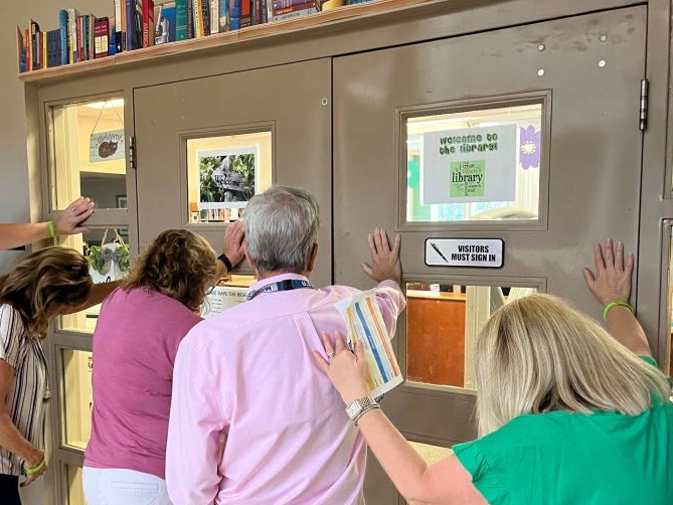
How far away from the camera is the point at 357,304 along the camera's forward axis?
150 cm

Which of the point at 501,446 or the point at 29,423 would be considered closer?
the point at 501,446

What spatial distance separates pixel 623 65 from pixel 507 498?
3.94ft

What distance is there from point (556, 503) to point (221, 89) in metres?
1.86

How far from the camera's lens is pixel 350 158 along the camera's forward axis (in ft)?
7.45

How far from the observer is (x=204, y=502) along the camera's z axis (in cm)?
157

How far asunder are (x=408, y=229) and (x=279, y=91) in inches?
26.7

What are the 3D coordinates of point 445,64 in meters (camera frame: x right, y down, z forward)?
(0.32, -0.55, 2.10)

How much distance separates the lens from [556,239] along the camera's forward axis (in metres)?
1.96

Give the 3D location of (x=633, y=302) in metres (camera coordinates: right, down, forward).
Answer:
(0.77, 0.13, 1.87)

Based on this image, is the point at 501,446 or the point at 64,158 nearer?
the point at 501,446

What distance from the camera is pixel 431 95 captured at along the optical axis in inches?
83.7

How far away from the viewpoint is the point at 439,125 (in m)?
2.16

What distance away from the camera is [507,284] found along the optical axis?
2.04m

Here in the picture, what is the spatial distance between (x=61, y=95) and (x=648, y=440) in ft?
8.75

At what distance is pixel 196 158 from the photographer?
2.64 metres

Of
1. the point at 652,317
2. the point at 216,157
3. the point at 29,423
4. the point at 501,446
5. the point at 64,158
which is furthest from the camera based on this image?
the point at 64,158

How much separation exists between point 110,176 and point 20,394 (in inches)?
43.0

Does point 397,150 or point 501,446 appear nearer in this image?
point 501,446

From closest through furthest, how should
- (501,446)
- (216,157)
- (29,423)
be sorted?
(501,446) → (29,423) → (216,157)

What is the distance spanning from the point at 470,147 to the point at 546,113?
23 cm

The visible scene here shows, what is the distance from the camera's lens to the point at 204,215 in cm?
262

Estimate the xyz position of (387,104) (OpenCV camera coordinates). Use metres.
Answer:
(0.16, -0.46, 2.20)
